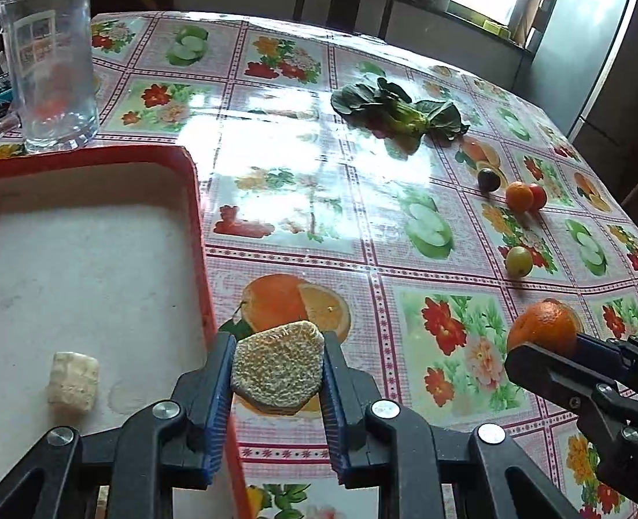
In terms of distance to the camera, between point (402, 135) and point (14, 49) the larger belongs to point (402, 135).
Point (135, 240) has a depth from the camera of 20.7 centimetres.
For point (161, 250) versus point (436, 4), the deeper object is point (436, 4).
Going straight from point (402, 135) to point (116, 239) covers 32.6 centimetres.
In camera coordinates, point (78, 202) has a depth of 21.0 centimetres.
